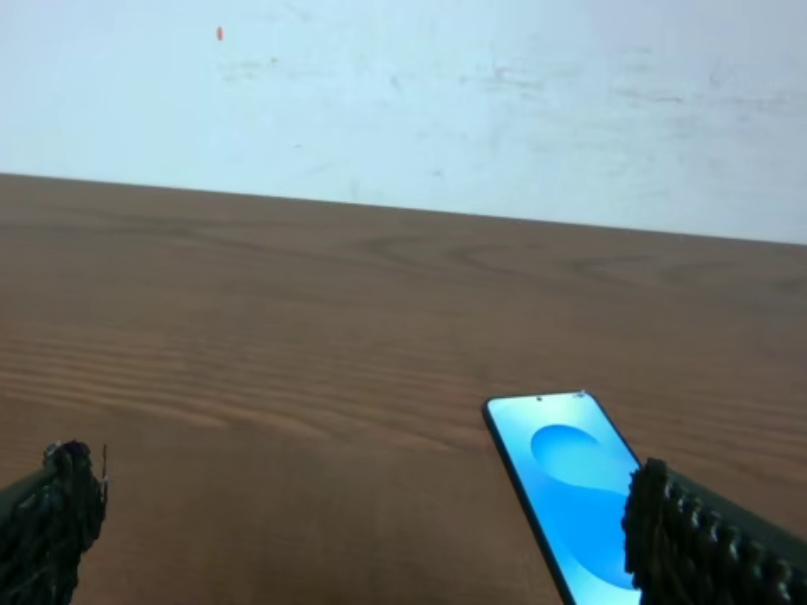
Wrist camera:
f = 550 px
**does the tool need to go right to center on the phone seen at (570, 461)
True or false?**
true

**In the approach direction, what's the distance between the fingertips and the phone seen at (570, 461)? Don't use digits.**
one hundred sixty-five millimetres

